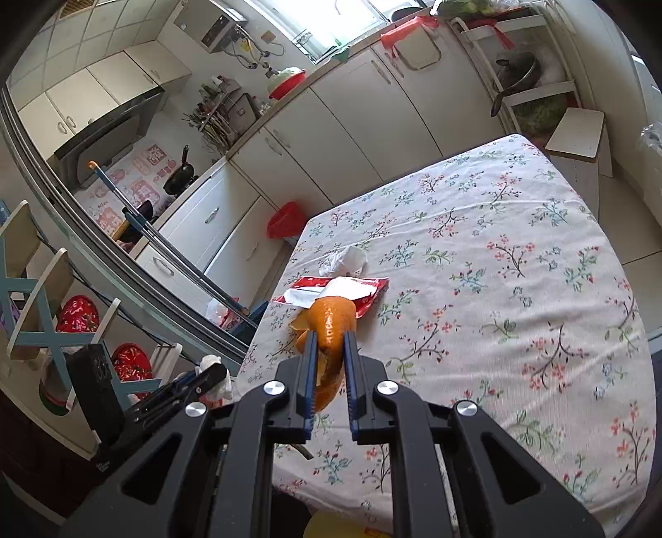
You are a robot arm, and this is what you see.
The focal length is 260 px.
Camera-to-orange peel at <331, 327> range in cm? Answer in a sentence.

The estimated depth of the orange peel at <331, 327> from the camera is 11.8 centimetres.

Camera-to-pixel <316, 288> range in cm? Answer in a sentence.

The estimated depth of pixel <316, 288> from the camera is 35.1 centimetres.

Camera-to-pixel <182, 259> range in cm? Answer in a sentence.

The estimated depth of pixel <182, 259> from the camera is 74.5 centimetres.

